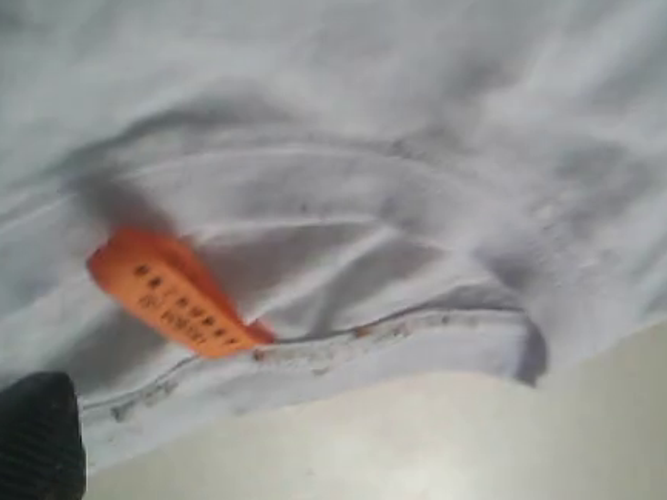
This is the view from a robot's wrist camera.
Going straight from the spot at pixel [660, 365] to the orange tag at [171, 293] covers 6.0 inches.
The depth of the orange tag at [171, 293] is 6.7 inches.
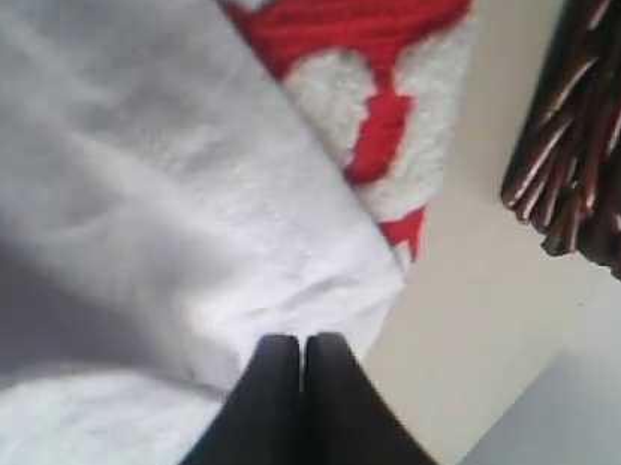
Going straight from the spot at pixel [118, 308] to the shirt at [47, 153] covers 1.4 inches.
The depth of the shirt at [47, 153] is 4.1 inches.
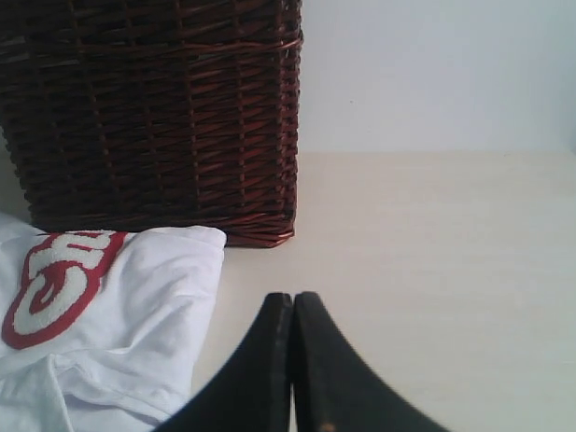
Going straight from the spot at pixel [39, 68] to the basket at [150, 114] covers 3.8 inches.
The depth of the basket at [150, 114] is 16.0 inches.
